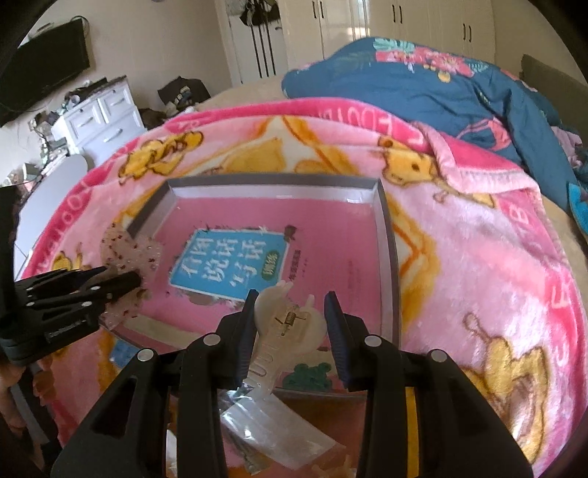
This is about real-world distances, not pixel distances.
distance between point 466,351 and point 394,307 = 0.09m
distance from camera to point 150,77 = 1.35m
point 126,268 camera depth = 0.16m
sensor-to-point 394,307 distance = 0.15m
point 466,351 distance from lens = 0.14m
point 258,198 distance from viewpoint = 0.30m
